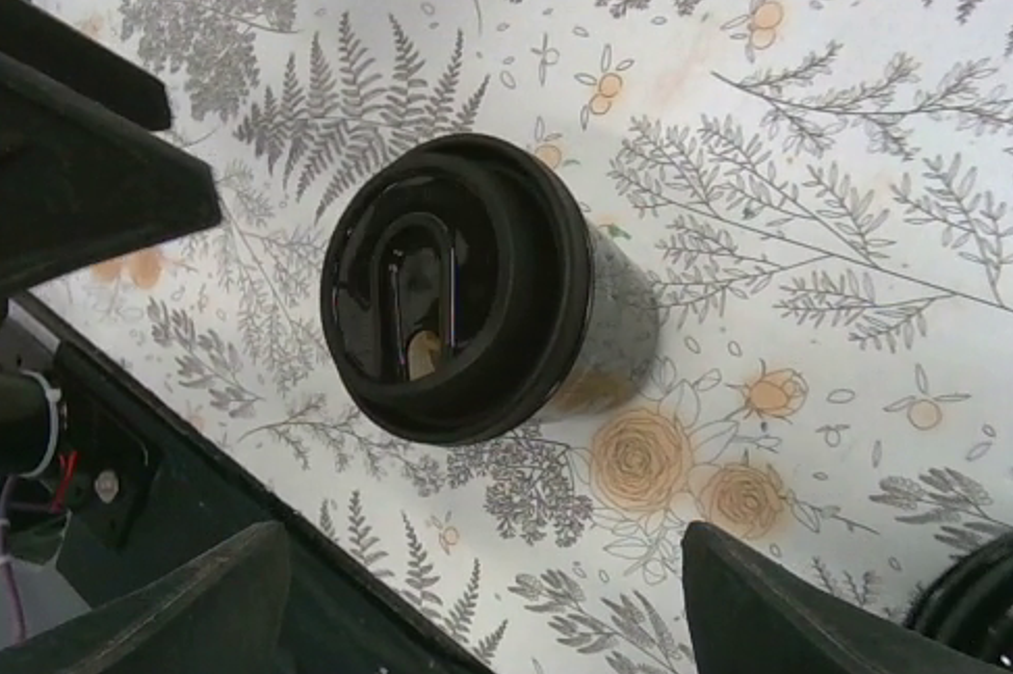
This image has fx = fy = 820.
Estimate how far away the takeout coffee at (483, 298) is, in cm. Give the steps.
Physical span ≈ 8.6 cm
Endpoints: (443, 138), (516, 424)
Apparent span = √((516 - 443)² + (424 - 138)²) = 295 px
Depth = focal length × physical span / apparent span = 820 × 8.6 / 295 = 23.9 cm
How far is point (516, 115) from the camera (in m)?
0.340
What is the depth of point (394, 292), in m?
0.233
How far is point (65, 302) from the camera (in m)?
0.512
